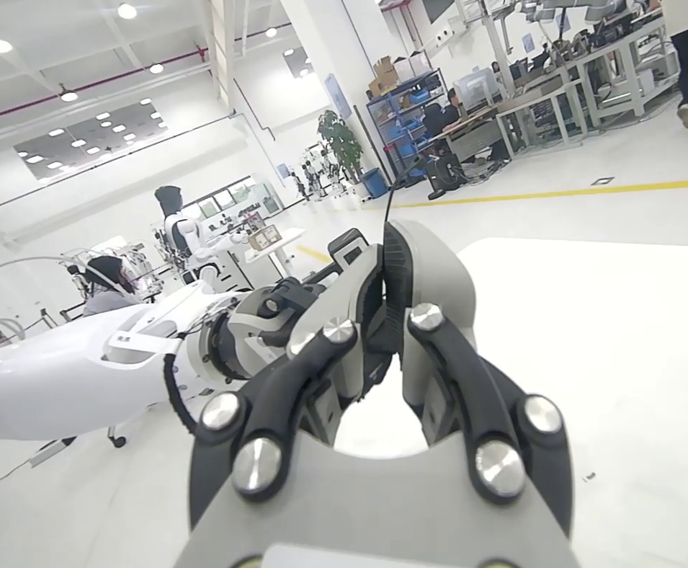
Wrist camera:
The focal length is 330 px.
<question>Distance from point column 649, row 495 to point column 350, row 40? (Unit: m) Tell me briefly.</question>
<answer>Roughly 4.99m in a straight line.</answer>
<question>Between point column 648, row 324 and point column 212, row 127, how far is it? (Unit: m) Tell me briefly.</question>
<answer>About 7.28m.</answer>
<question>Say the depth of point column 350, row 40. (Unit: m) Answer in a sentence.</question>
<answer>I'd say 3.88m.</answer>
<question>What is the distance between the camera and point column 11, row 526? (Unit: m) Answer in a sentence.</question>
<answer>It's 2.39m away.</answer>
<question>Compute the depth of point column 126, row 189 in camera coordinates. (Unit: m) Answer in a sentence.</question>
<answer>I'd say 6.00m.</answer>
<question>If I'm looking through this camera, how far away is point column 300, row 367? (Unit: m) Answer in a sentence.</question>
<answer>It's roughly 0.08m from the lens.</answer>
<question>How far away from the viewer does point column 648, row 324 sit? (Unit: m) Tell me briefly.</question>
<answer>About 0.35m from the camera.</answer>
